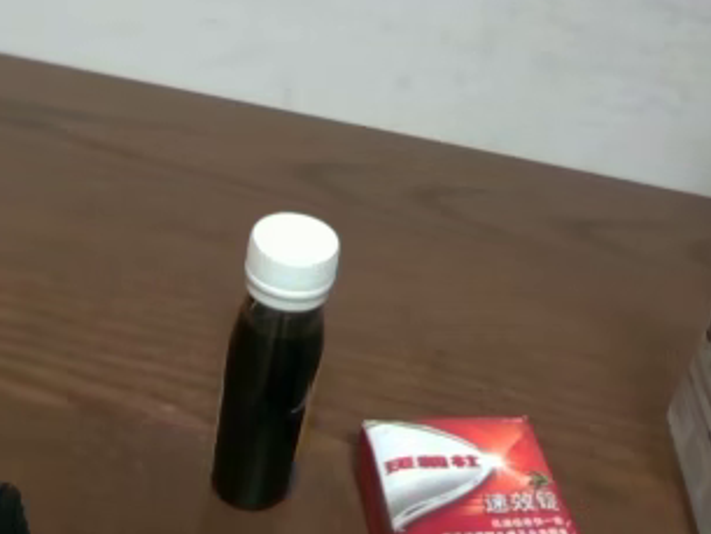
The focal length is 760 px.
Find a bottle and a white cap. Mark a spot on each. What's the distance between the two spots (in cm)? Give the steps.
Bottle: pixel (276, 350), depth ≈ 25.0 cm
White cap: pixel (297, 243), depth ≈ 23.9 cm
Offset in the image plane ≈ 3.6 cm
Depth offset = 25.0 - 23.9 = 1.1 cm
Distance = sqrt(offset in the image plane^2 + depth offset^2) = sqrt(3.6^2 + 1.1^2) = 3.8 cm
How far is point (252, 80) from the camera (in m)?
0.579
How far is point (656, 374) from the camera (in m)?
0.418
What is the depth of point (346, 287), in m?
0.423
